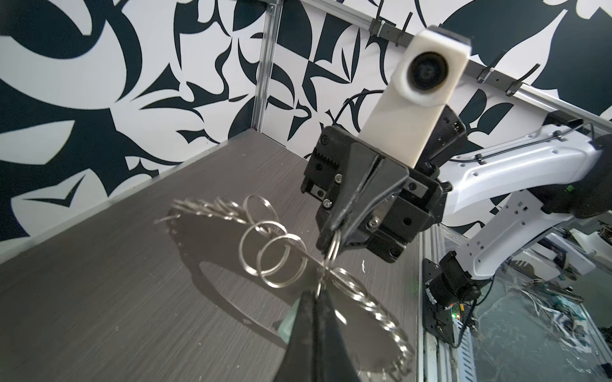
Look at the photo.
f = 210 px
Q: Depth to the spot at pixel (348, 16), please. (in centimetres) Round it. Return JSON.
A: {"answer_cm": 60}
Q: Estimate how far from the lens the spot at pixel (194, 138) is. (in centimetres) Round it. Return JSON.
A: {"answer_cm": 65}
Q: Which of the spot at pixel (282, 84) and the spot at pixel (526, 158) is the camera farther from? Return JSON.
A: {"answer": "spot at pixel (282, 84)"}
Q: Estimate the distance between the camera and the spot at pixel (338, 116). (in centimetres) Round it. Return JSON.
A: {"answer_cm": 76}
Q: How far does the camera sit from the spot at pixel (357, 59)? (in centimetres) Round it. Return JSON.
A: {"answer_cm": 66}
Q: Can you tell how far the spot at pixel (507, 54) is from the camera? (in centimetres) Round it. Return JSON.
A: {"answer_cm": 53}
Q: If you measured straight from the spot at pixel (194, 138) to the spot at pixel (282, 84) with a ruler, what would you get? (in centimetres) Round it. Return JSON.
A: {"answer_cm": 36}
